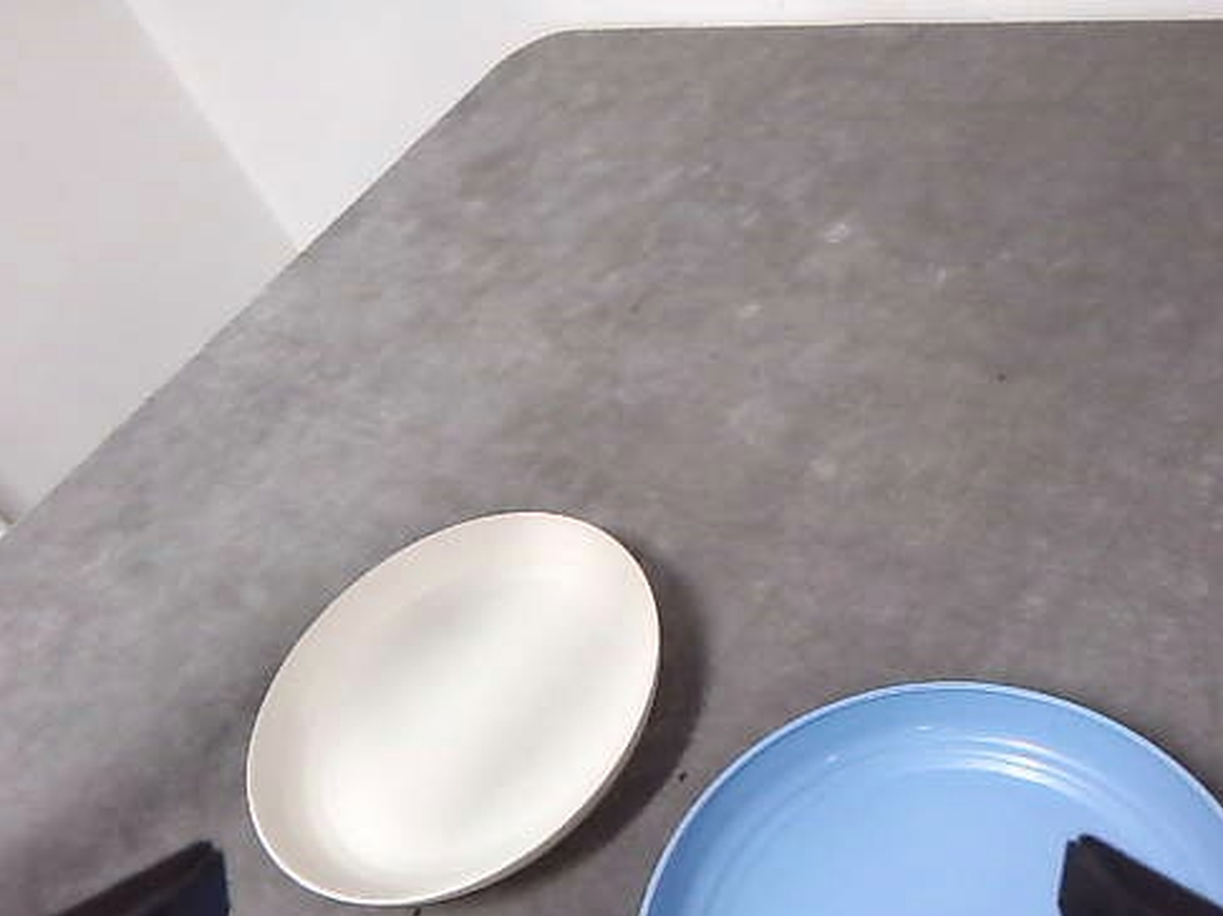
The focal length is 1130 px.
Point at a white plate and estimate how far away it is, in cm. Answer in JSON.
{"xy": [460, 710], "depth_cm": 51.7}
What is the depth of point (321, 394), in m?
0.727
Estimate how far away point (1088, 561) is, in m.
0.446
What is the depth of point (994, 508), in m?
0.478
